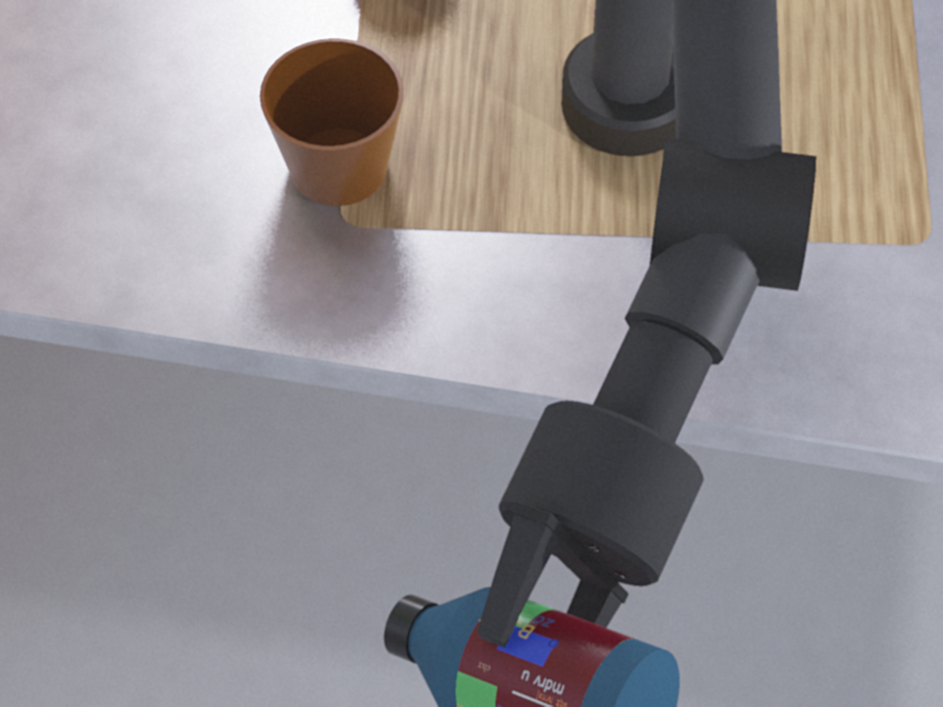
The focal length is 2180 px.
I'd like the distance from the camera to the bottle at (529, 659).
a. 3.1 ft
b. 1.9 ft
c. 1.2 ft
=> a
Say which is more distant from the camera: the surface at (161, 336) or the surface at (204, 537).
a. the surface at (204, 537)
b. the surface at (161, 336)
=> a
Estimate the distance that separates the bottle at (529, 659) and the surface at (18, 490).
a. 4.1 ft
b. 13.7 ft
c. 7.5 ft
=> a
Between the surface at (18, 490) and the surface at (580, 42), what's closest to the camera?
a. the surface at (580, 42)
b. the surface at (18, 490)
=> a
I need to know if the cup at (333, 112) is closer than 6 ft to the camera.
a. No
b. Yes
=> b
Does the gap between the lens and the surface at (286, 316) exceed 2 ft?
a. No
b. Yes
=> b
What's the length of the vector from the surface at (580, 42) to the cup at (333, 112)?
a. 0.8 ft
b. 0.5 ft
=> b
